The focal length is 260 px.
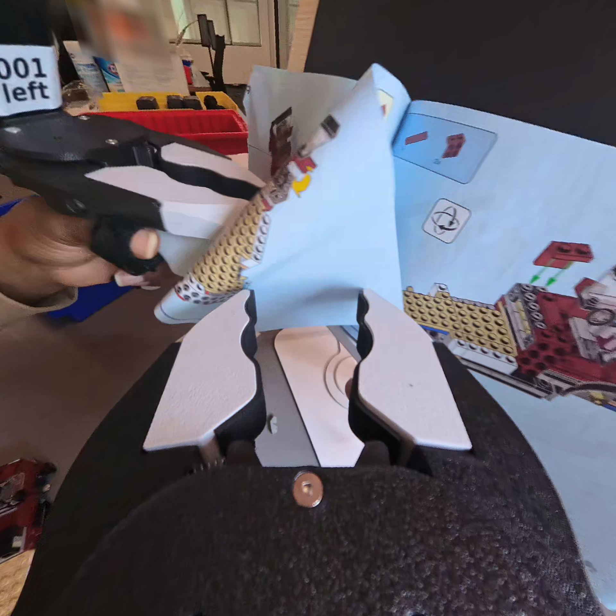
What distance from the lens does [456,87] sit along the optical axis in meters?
0.117

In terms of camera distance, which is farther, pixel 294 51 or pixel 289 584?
pixel 294 51

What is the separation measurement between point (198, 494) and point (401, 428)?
1.84 inches

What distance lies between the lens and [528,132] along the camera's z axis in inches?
3.72

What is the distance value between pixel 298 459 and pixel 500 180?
0.281 metres

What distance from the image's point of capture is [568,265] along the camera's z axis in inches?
3.69

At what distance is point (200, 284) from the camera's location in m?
0.132

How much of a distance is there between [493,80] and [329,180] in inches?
3.05

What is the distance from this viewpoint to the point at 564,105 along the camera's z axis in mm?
89

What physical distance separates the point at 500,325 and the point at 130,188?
179 mm

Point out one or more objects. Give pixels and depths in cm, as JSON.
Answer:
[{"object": "raised page", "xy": [326, 216], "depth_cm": 11.4}, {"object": "red brick model", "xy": [20, 500], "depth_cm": 21.0}]

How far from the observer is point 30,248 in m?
0.161

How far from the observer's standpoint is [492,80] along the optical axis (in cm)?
10.5

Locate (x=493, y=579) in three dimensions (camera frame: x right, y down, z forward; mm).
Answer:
(28, 41, 39)

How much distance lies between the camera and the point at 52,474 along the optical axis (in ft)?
0.823

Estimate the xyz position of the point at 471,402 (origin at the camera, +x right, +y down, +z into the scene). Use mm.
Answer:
(45, 26, 71)

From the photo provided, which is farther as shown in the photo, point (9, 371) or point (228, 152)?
point (228, 152)

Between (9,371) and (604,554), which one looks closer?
(604,554)
